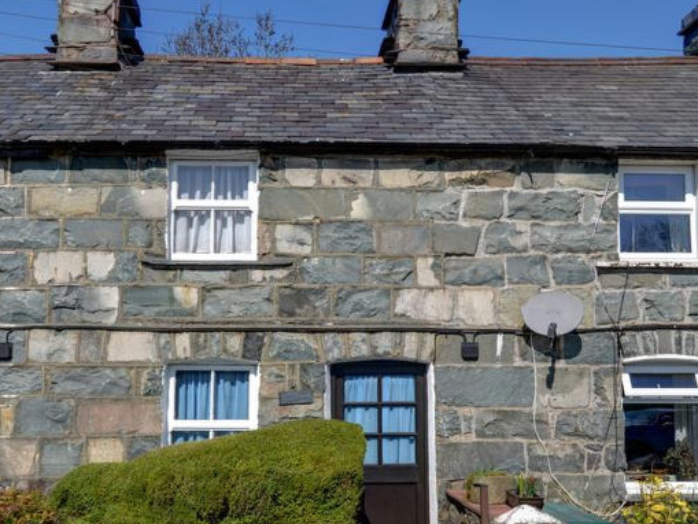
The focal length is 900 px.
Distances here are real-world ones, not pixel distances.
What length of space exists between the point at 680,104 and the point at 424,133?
3627 mm

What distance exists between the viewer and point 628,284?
10013 millimetres

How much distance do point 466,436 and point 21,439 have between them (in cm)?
475

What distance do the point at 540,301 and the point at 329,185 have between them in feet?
8.64

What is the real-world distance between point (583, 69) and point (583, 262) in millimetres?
4201

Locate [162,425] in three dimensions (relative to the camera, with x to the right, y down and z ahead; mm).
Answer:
(-1995, 1753, 9502)

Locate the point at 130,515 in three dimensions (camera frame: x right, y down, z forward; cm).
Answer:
(-172, 200, 698)

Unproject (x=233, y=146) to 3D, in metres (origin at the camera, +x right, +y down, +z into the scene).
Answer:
(-1.27, -1.28, 9.91)

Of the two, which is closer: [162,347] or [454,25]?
[162,347]

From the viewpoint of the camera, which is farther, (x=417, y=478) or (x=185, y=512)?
(x=417, y=478)

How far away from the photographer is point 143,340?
9.58 metres

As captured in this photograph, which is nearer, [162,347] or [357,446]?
[357,446]

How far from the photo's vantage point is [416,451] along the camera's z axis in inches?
389

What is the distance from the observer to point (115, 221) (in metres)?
9.78

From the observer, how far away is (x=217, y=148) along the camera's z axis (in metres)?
9.95

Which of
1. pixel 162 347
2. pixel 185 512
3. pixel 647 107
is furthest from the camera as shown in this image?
pixel 647 107

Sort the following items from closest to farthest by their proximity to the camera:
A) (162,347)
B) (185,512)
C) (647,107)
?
(185,512) < (162,347) < (647,107)

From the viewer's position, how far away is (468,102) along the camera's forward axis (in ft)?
37.3

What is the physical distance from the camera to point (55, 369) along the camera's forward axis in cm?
947

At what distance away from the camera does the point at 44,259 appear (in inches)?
381

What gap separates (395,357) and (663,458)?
3185 millimetres

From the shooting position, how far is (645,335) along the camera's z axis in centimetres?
987

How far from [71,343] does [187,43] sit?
18278 mm
